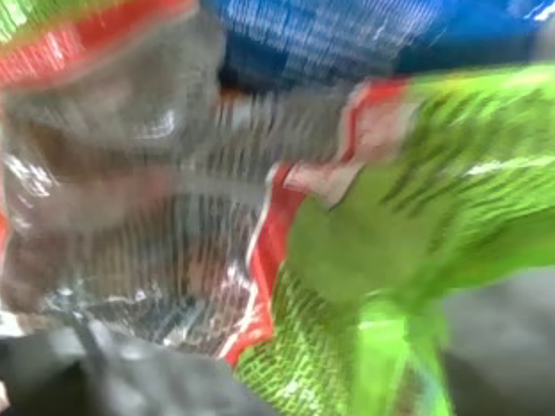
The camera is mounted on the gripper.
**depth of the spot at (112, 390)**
20.4 cm

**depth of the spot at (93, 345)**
19.9 cm

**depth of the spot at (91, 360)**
20.1 cm

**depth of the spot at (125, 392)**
20.4 cm

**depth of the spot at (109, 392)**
20.4 cm

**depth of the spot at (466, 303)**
17.9 cm

